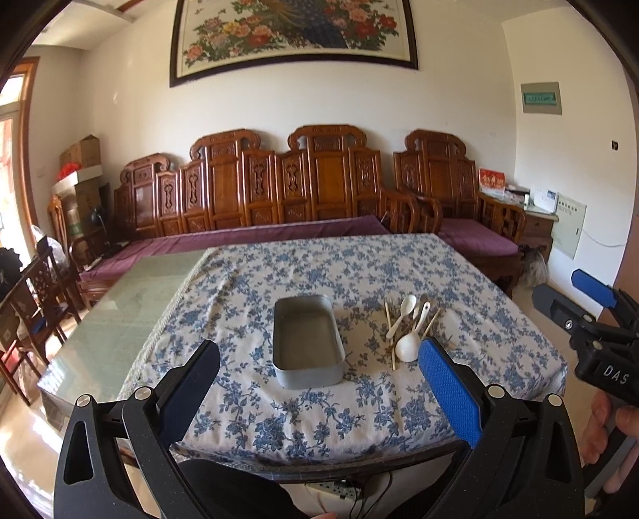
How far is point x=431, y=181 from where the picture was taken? ~1.554m
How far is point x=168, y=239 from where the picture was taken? ~1.483m
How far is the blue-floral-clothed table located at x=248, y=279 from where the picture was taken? ~0.734m
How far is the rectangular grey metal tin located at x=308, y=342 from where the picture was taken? ~0.494m
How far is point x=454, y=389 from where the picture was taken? ~0.079m
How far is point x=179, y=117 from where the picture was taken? ~1.318m
